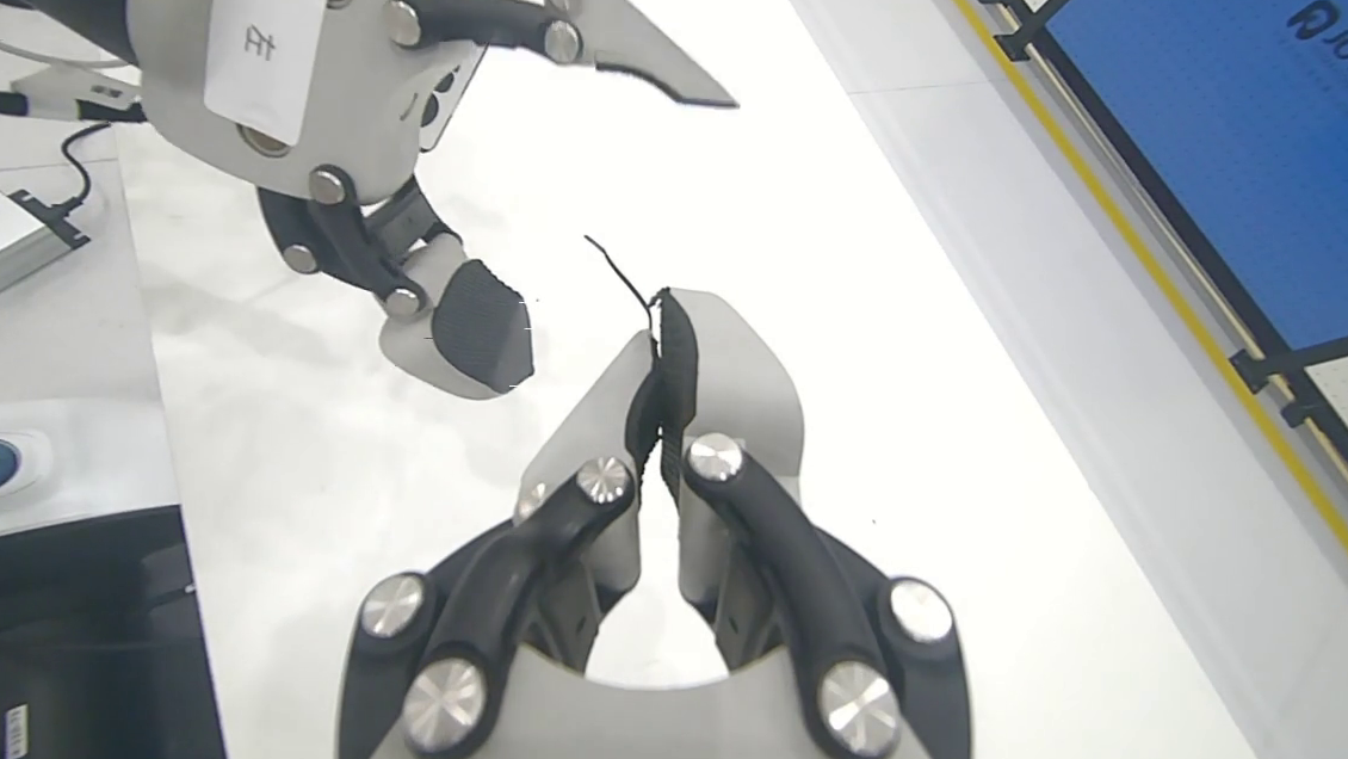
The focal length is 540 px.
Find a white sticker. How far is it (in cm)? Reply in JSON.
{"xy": [272, 0], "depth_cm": 11.0}
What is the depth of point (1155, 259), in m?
1.78
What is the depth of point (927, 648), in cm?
6.4
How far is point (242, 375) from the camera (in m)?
0.27
